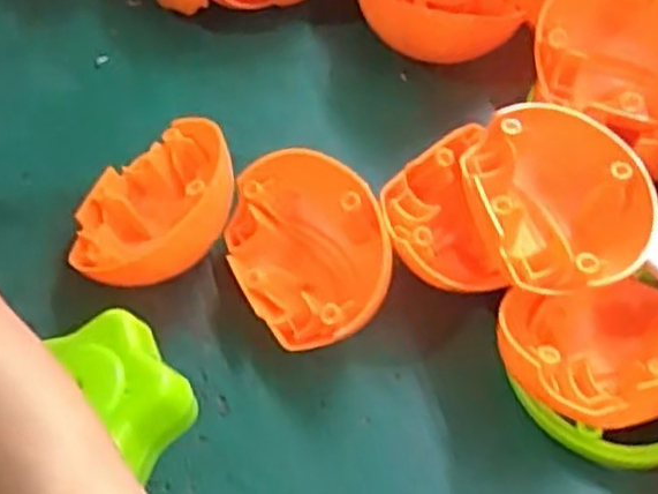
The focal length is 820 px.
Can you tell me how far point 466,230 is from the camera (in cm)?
39.1

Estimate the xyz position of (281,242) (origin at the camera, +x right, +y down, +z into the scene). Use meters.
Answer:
(-0.023, -0.002, 0.389)

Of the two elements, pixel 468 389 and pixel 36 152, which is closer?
pixel 468 389

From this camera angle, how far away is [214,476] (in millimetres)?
337

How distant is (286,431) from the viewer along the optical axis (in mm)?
350

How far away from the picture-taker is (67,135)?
42.8cm

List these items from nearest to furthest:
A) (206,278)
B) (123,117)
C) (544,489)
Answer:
1. (544,489)
2. (206,278)
3. (123,117)

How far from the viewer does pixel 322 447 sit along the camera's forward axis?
0.349 metres

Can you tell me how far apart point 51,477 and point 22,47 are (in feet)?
1.006

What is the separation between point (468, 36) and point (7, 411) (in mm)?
315

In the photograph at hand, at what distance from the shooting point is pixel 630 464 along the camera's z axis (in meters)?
0.335

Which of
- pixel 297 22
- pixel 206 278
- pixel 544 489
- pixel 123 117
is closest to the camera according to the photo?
pixel 544 489

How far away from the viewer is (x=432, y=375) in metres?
0.368

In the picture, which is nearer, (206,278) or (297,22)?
(206,278)

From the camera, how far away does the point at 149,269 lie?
0.346 m

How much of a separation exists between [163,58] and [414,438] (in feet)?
0.848

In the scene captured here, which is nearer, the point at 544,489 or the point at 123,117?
the point at 544,489

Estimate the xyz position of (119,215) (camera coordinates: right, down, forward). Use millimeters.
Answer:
(-99, -15, 383)

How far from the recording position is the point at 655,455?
1.087 ft

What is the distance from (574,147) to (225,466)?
203 mm

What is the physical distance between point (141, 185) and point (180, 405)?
5.59 inches

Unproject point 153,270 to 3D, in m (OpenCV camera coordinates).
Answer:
(-0.075, 0.010, 0.348)

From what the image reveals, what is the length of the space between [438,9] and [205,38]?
0.137m
